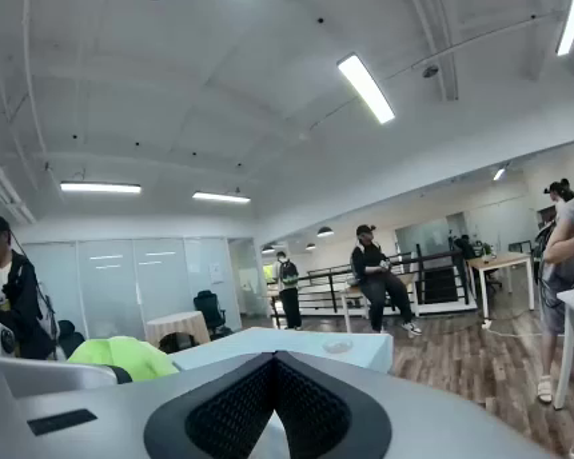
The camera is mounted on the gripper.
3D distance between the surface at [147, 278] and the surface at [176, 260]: 2 feet
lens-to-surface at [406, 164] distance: 10 feet
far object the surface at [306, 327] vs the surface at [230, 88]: the surface at [306, 327]
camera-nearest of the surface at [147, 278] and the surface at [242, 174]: the surface at [147, 278]
